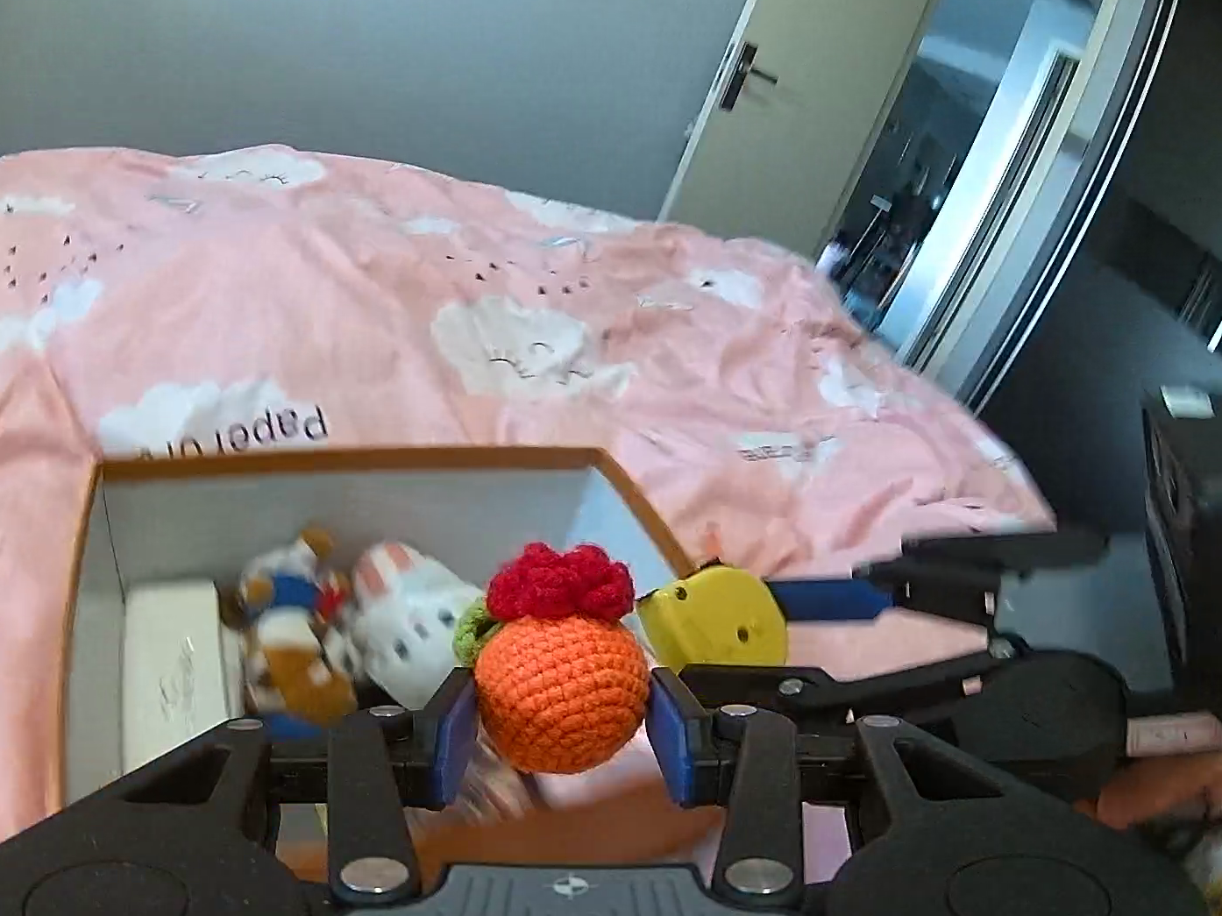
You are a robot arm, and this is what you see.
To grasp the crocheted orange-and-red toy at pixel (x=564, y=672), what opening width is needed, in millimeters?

34 mm

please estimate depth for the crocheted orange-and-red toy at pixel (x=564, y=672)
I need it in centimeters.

12 cm

